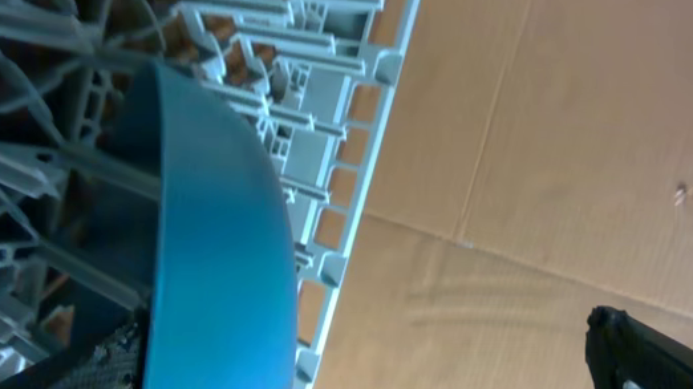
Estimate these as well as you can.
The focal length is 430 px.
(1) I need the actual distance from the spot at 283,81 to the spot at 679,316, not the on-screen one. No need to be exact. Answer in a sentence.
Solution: The spot at 283,81 and the spot at 679,316 are 0.43 meters apart.
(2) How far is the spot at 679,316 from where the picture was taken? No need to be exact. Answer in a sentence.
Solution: In this image, the depth of the spot at 679,316 is roughly 0.40 meters.
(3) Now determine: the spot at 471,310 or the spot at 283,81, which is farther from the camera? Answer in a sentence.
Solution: Measured from the camera, the farther of the spot at 471,310 and the spot at 283,81 is the spot at 471,310.
